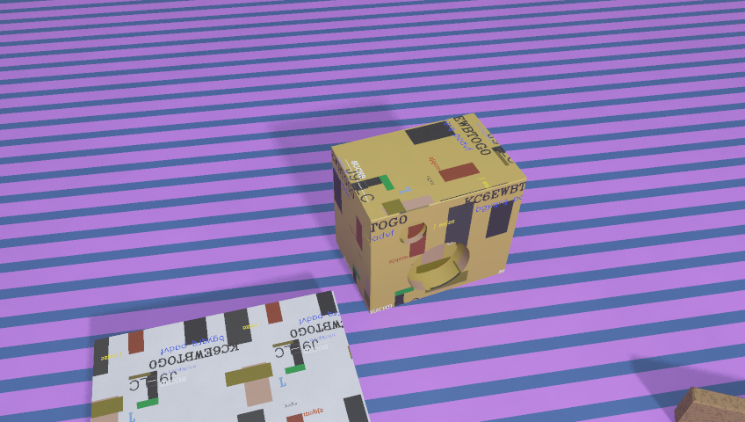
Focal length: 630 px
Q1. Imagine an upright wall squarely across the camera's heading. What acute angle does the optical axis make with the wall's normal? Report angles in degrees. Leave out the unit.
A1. 45

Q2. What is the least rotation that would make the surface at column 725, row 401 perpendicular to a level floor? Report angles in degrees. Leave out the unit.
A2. 90

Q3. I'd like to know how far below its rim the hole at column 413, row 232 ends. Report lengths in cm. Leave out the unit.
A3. 0.3

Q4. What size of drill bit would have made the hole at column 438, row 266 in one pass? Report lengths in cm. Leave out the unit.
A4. 3.6

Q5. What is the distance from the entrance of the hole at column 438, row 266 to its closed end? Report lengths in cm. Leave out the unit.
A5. 1.2

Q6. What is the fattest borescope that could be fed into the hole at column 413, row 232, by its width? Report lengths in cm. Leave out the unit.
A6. 1.5

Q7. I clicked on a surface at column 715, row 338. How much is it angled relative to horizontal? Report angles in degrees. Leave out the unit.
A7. 0

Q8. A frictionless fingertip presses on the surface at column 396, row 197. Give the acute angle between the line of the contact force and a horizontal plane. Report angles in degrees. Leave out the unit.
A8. 90

